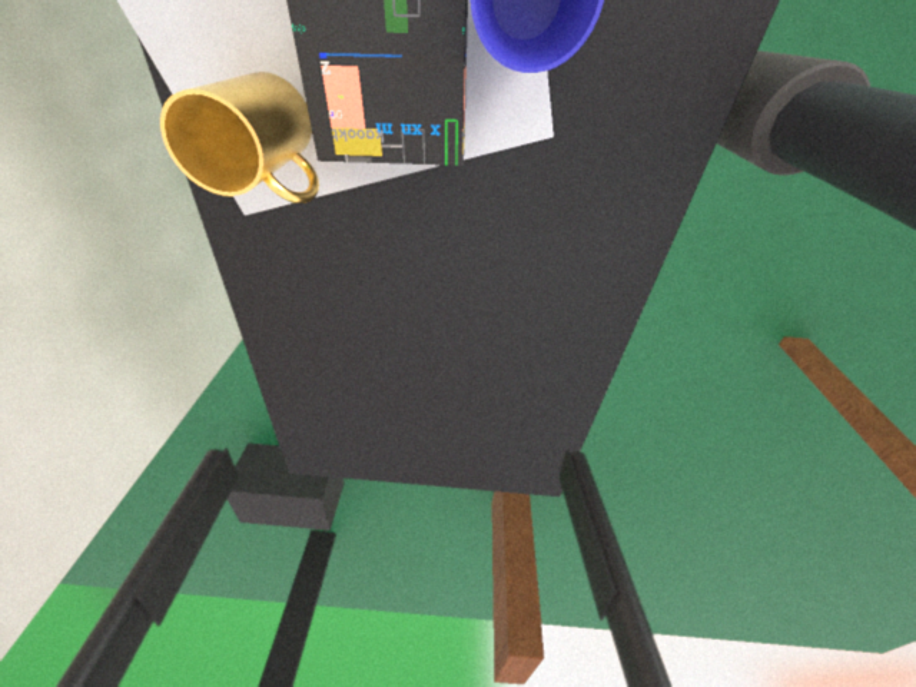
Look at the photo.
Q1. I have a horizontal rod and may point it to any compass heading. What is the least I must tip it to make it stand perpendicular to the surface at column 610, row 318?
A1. Around 90°

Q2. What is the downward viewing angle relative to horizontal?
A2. Around 51°

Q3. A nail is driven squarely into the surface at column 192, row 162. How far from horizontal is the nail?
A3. Around 0°

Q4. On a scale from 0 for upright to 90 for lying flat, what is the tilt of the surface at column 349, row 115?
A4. Around 90°

